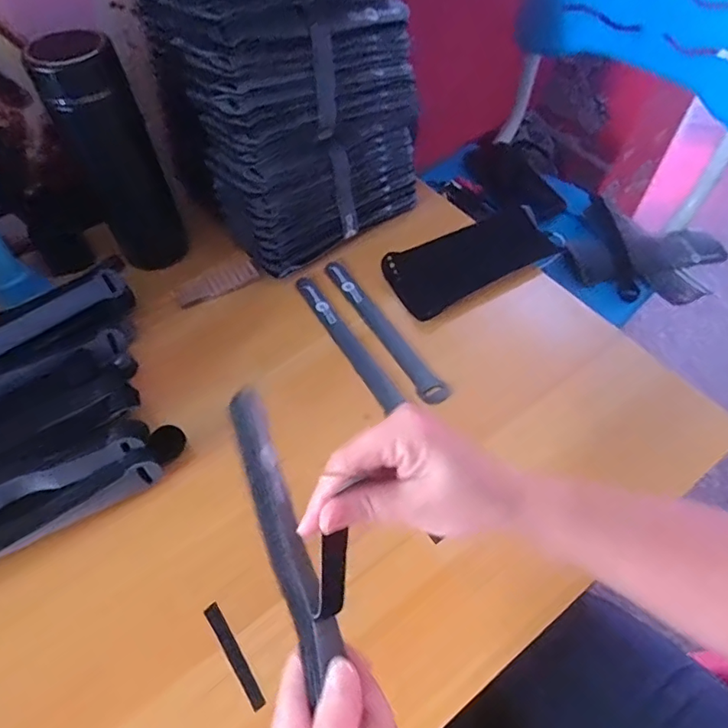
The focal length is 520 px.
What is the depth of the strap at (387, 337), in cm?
50.4
